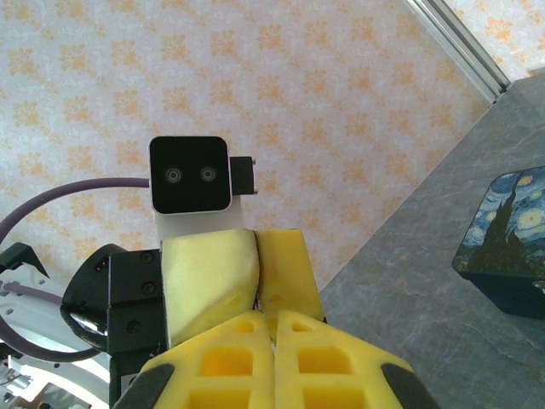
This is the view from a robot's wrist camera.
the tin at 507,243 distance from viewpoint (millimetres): 293
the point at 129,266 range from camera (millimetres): 154
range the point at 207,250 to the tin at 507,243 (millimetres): 300
